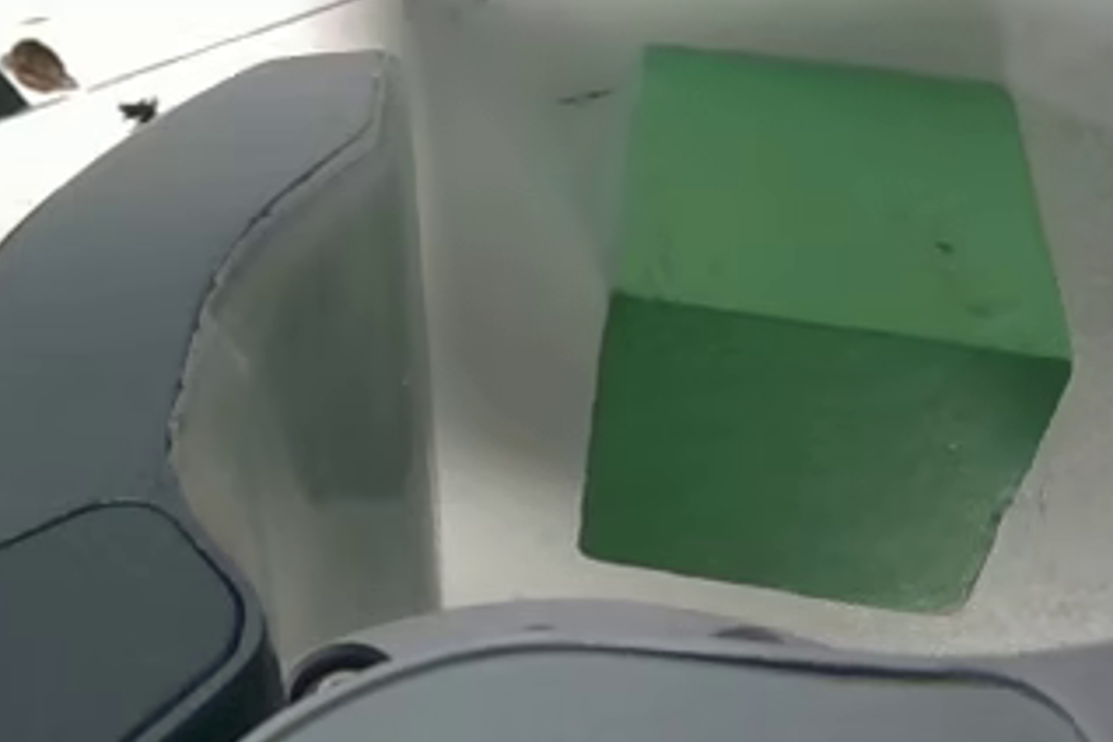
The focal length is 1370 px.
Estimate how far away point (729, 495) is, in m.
0.121
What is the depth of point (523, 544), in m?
0.211
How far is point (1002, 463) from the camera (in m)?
0.114
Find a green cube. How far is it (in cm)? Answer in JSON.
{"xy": [834, 365], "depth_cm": 11.1}
